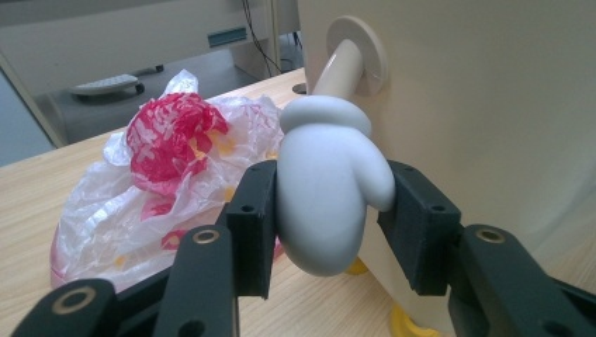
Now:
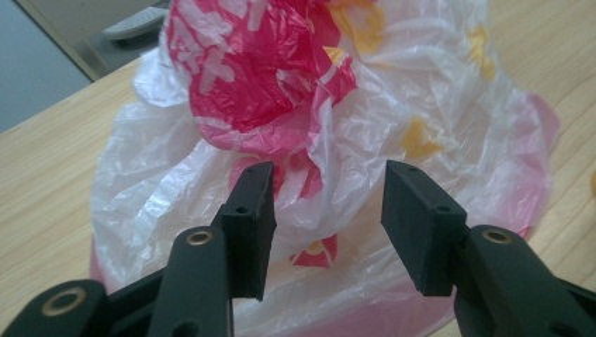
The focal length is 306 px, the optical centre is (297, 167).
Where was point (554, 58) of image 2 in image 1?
hidden
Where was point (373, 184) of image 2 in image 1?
hidden
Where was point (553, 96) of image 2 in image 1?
hidden
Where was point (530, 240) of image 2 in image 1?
[294, 267]
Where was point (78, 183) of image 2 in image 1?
[40, 217]
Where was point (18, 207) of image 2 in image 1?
out of view
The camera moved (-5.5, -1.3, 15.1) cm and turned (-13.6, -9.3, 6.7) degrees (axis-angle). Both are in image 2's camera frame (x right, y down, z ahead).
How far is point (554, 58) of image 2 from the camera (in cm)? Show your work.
Match in image 1: hidden, so can't triangulate
Depth by eye ≈ 19.6 cm
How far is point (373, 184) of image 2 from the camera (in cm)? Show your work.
Match in image 1: hidden, so can't triangulate
Depth by eye ≈ 12.2 cm
